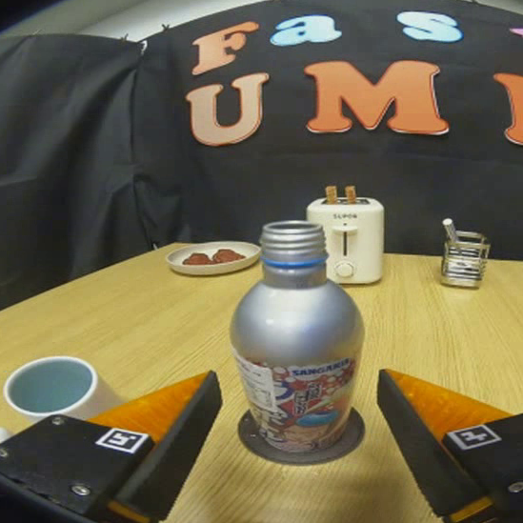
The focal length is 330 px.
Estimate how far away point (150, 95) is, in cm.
85.4
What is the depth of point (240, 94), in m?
0.743
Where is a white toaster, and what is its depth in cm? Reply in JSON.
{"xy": [345, 240], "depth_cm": 45.9}
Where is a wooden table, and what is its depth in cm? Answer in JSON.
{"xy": [509, 352], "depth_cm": 25.2}
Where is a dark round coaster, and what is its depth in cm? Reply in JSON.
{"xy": [302, 450], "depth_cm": 15.5}
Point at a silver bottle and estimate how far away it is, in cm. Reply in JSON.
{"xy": [296, 344], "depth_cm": 11.6}
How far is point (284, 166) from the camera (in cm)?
80.3
